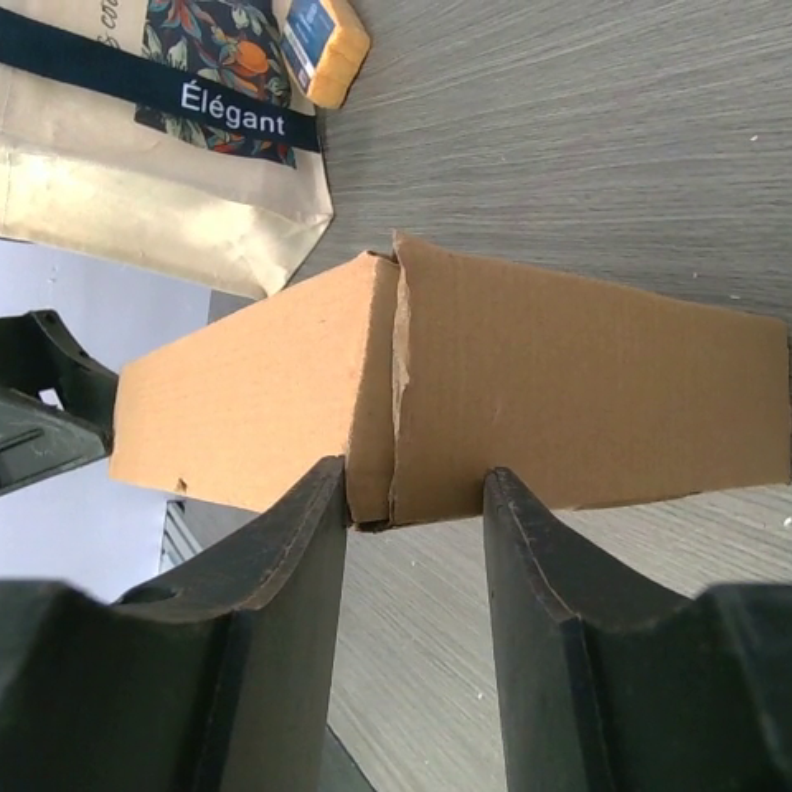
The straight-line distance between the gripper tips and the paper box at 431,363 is 27 mm.
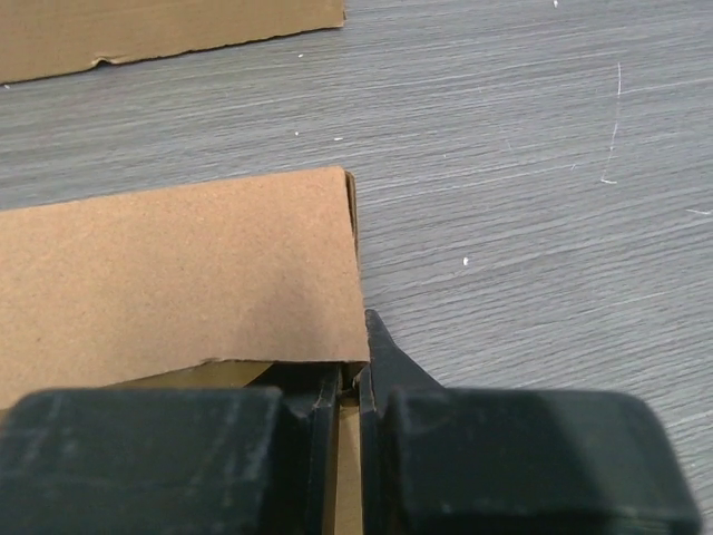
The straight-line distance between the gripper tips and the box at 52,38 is 208 mm.
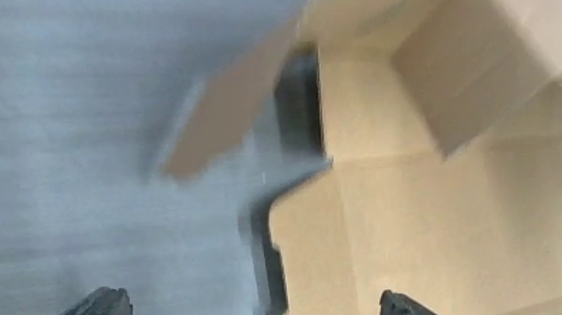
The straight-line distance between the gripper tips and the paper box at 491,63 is 104 mm.
